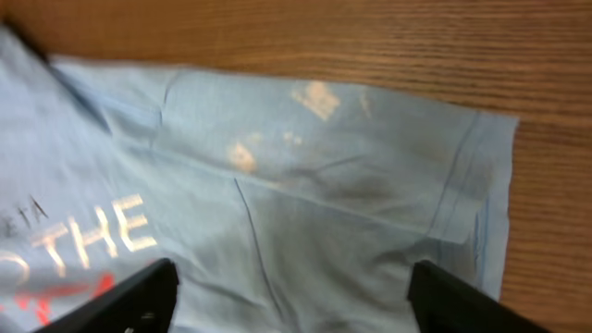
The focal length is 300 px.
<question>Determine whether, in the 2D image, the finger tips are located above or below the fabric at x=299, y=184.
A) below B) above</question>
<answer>A)</answer>
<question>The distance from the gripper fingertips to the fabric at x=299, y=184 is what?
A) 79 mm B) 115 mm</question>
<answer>A)</answer>
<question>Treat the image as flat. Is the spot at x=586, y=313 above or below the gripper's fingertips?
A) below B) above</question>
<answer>A)</answer>
